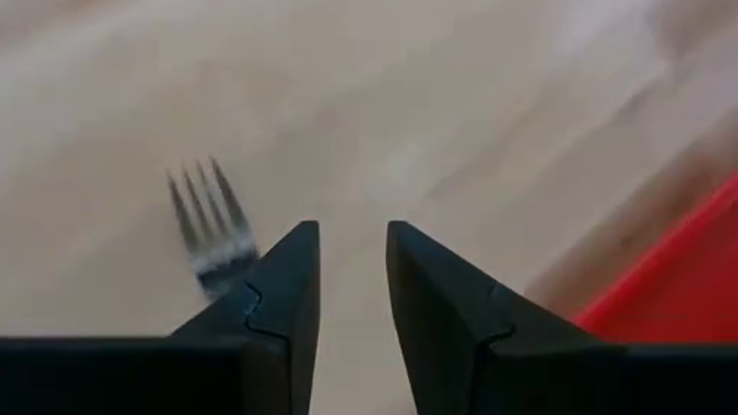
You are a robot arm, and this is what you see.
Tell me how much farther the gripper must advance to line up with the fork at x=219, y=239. 111mm.
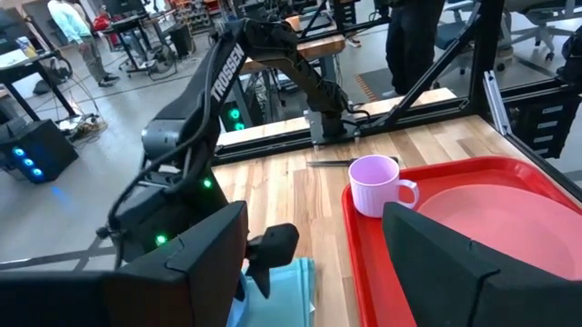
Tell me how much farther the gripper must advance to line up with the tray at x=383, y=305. 232mm.
